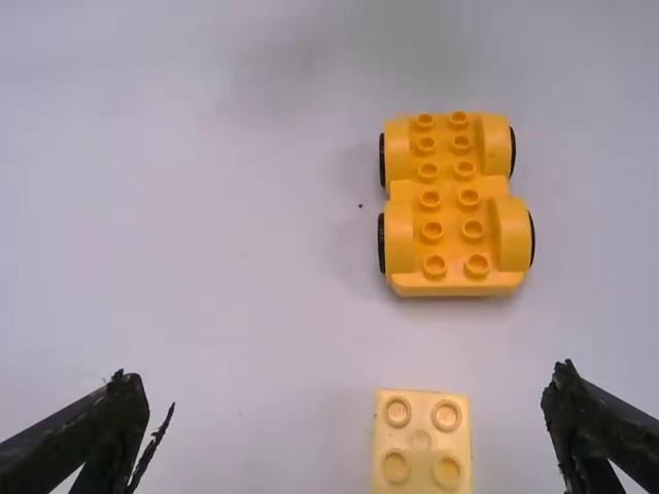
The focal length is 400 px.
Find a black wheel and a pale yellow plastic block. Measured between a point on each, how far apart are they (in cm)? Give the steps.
Black wheel: at (381, 218), depth ≈ 16.9 cm
Pale yellow plastic block: at (422, 437), depth ≈ 13.1 cm
Offset across the image ≈ 7.5 cm
Depth offset = 16.9 - 13.1 = 3.8 cm
Total distance = √(offset across the image² + depth offset²) = √(7.5² + 3.8²) = 8.4 cm
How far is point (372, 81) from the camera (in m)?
0.25
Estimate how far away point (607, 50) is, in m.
0.24
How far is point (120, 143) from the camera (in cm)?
25.9
